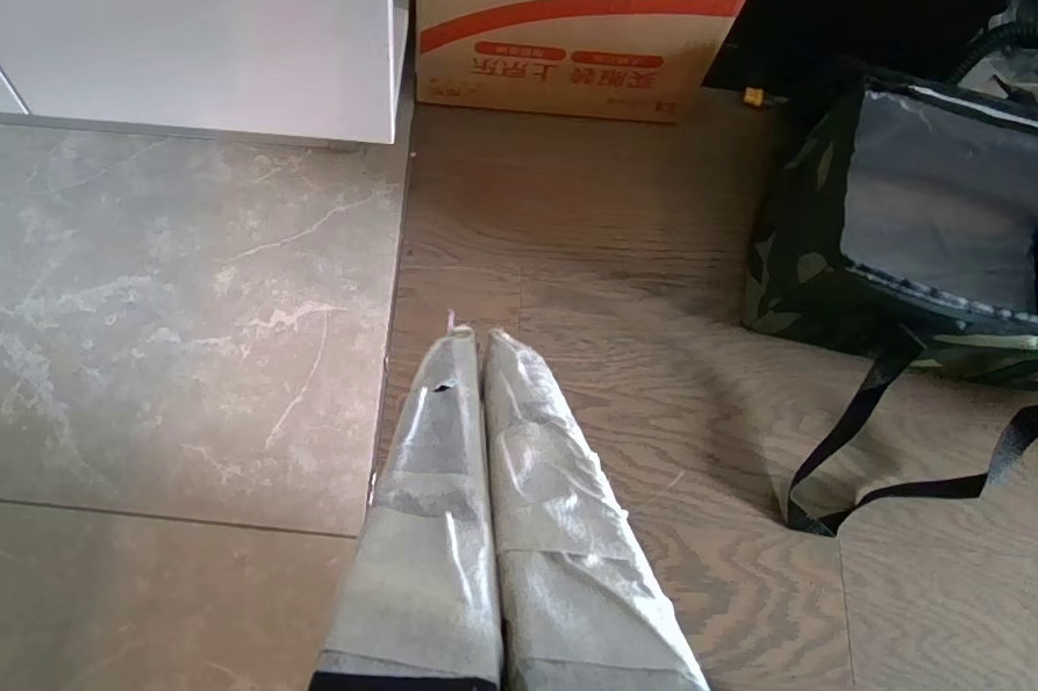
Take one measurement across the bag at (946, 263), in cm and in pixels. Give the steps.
Actual size ~ 37.4 cm
Edges: (946, 85), (946, 497)
Apparent size = 497 - 85 = 412 px
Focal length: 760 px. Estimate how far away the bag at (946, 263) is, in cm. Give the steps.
Depth = focal length * actual size / apparent size = 760 * 37.4 / 412 = 69.0 cm
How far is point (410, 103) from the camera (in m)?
0.88
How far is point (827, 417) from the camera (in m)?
0.75
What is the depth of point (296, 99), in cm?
68.6
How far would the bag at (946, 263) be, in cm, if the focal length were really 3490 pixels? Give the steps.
Depth = focal length * actual size / apparent size = 3490 * 37.4 / 412 = 316.8 cm
